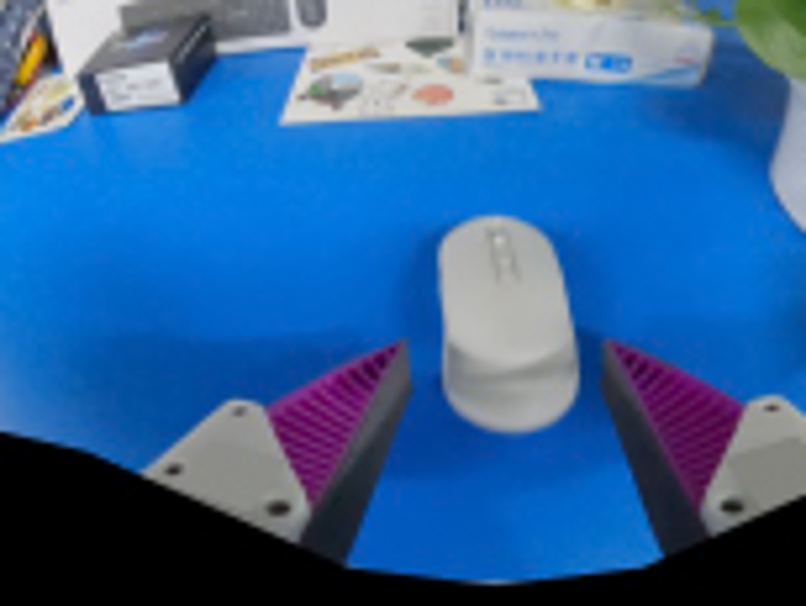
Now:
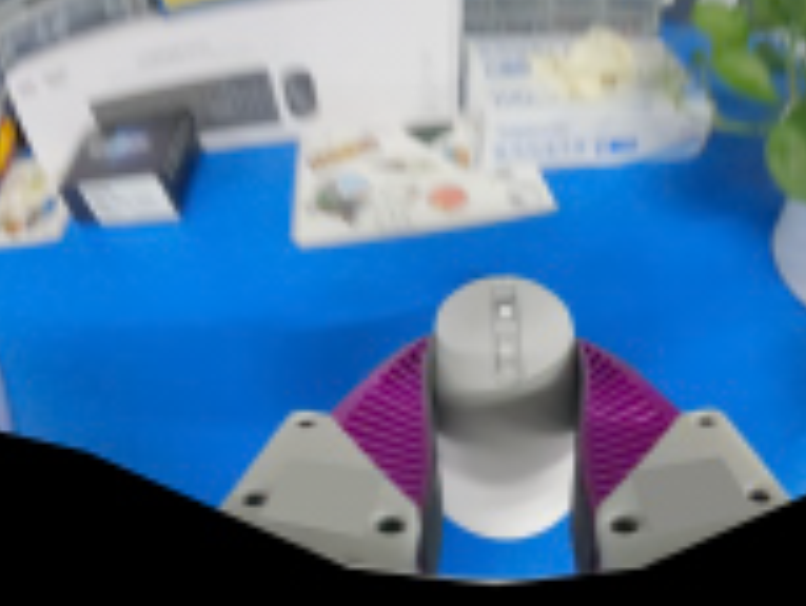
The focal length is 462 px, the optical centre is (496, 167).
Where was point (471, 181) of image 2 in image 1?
[459, 83]
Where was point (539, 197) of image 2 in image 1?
[525, 100]
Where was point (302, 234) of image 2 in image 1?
[289, 118]
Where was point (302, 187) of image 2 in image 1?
[300, 82]
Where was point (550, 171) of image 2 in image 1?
[540, 81]
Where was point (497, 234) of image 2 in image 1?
[477, 127]
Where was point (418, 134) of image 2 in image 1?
[419, 47]
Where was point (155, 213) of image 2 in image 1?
[162, 101]
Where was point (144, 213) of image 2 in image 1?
[152, 100]
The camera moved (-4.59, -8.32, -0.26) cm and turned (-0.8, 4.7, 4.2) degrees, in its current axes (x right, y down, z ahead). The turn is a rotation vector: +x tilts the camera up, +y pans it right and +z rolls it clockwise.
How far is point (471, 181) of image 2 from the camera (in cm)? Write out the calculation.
In image 1: (459, 83)
Lens distortion: small
With the camera's turn undone = (459, 83) rotated by (0.8, -4.7, -4.2) degrees = (414, 80)
Shift in y = 80 - 181 = -101 px
Pixels from centre = 80 - 167 = -87 px
Depth = (focal length * move down - pixels from centre * move ahead) / shift = (462 * (-8.32) - (-87) * (-0.26)) / (-101) = (-3843.84 - 22.62) / (-101) = -3866.46 / (-101) = 38.3 cm
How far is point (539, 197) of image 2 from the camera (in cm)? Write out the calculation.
In image 1: (525, 100)
Lens distortion: small
With the camera's turn undone = (525, 100) rotated by (0.8, -4.7, -4.2) degrees = (482, 93)
Shift in y = 93 - 197 = -104 px
Pixels from centre = 93 - 167 = -74 px
Depth = (focal length * move down - pixels from centre * move ahead) / shift = (462 * (-8.32) - (-74) * (-0.26)) / (-104) = (-3843.84 - 19.24) / (-104) = -3863.08 / (-104) = 37.1 cm
